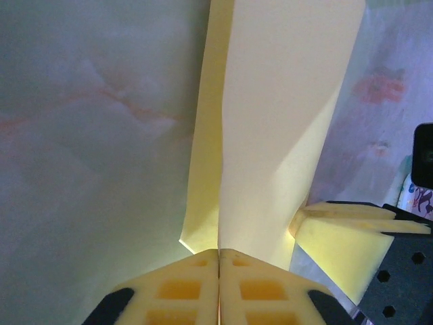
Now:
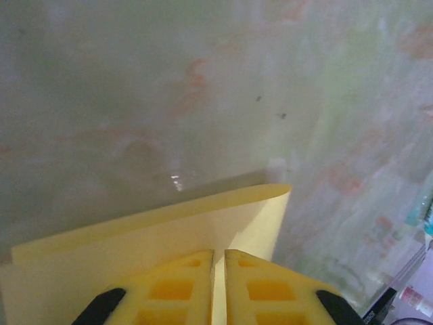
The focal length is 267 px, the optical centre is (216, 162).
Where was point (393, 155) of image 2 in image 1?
[370, 144]
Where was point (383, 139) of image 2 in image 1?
[365, 122]
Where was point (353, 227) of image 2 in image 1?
hidden
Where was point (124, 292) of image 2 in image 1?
on the gripper
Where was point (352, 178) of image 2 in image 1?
[344, 149]
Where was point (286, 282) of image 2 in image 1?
on the gripper
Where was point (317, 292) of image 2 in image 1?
on the gripper
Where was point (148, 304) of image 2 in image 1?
on the gripper
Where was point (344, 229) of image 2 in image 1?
hidden
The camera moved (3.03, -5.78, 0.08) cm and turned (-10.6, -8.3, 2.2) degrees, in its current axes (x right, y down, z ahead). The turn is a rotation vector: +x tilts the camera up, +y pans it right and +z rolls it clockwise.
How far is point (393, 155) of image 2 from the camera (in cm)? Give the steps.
Same point in image 1: (370, 144)
Lens distortion: small
Corrected for the turn = (370, 144) rotated by (10.6, 8.3, -2.2) degrees = (432, 81)
Shift in y = 81 − 155 = -74 px
Pixels from centre = 81 − 162 = -81 px
Depth = (focal length × move down − pixels from centre × move ahead) / shift = (267 × (-5.78) − (-81) × 0.08) / (-74) = (-1543.26 − (-6.48)) / (-74) = -1536.78 / (-74) = 20.8 cm
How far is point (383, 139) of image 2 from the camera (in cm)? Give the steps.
Same point in image 1: (365, 122)
Lens distortion: small
Corrected for the turn = (365, 122) rotated by (10.6, 8.3, -2.2) degrees = (428, 55)
Shift in y = 55 − 139 = -84 px
Pixels from centre = 55 − 162 = -107 px
Depth = (focal length × move down − pixels from centre × move ahead) / shift = (267 × (-5.78) − (-107) × 0.08) / (-84) = (-1543.26 − (-8.56)) / (-84) = -1534.7 / (-84) = 18.3 cm
